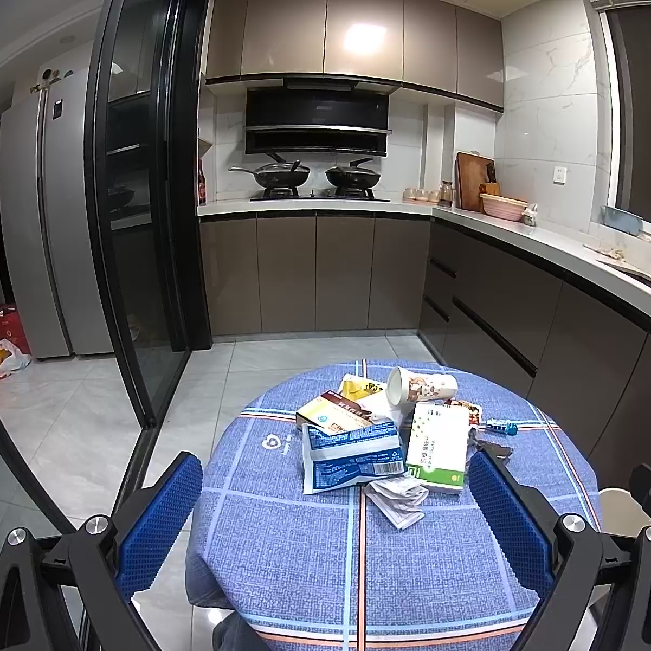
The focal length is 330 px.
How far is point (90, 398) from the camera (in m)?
1.328
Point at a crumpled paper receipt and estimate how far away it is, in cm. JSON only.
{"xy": [398, 501], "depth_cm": 34.8}
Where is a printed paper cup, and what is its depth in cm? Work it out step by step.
Pixel: (419, 386)
Edges: (386, 386), (457, 386)
Span in the image = 457 - 386 = 71 px
Actual span ~ 9.8 cm
Depth = focal length * actual span / span in the image = 330 * 9.8 / 71 = 45.5 cm
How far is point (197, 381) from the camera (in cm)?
151.4
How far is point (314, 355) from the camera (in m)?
1.752
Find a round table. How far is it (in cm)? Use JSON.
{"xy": [291, 541], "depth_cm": 30.8}
